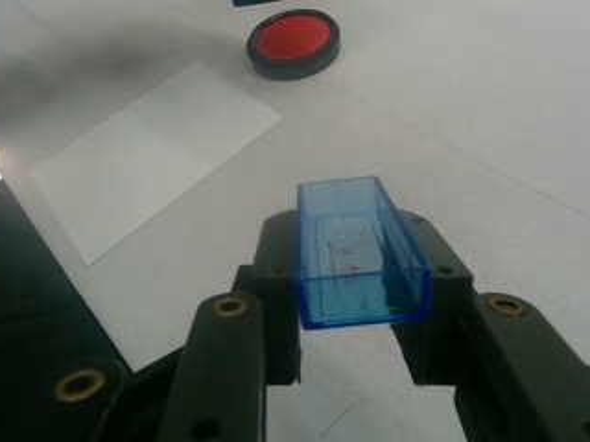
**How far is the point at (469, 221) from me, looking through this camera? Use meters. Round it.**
0.20 m or so.

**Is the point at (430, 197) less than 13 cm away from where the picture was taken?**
no

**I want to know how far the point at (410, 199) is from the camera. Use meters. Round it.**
Around 0.21 m.

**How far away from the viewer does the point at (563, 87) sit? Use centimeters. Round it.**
Approximately 23 cm.

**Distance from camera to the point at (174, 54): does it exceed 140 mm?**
yes

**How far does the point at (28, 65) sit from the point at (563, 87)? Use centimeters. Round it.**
42 cm or so.

